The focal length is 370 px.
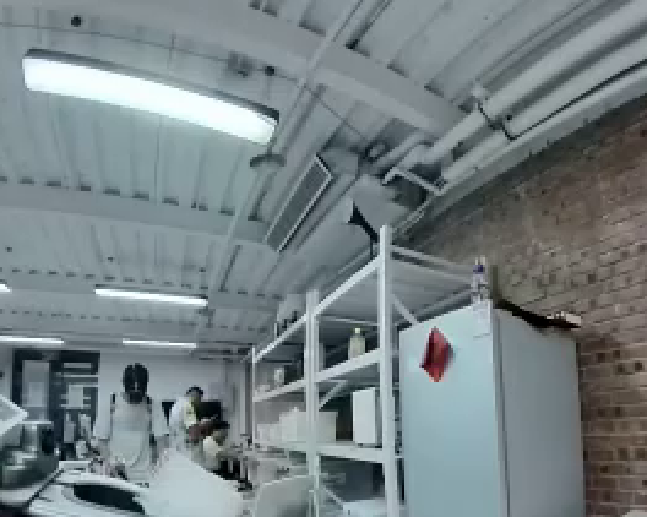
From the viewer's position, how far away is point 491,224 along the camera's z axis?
6.682ft

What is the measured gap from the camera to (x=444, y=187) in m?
2.226

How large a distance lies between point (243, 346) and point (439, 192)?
4.916 meters

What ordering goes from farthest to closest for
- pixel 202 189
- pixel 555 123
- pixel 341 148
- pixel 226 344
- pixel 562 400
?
1. pixel 226 344
2. pixel 202 189
3. pixel 341 148
4. pixel 555 123
5. pixel 562 400

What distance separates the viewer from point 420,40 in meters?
1.879

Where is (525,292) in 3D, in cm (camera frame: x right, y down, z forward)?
(96.6, 12.7, 165.9)

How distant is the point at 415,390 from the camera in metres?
1.317

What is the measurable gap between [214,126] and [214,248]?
2425 mm

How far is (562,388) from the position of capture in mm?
1119

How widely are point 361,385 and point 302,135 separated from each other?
1673 millimetres

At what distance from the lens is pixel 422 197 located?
258.2 centimetres

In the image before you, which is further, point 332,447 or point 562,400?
point 332,447

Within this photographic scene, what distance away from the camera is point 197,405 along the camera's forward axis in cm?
464.9

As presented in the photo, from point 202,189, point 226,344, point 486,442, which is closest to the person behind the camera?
point 486,442

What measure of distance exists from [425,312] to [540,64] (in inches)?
55.23

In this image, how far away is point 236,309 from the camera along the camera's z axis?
591.5 cm

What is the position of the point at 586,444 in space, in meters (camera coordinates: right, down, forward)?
(1.025, 0.721, 1.100)

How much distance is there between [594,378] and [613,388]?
10.2 centimetres

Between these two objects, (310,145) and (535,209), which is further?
(310,145)

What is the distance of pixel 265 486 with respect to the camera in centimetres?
166.9

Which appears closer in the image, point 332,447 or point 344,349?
point 332,447

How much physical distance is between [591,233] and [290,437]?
2.380m

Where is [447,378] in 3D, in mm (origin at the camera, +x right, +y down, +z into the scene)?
(397, 393, 1164)
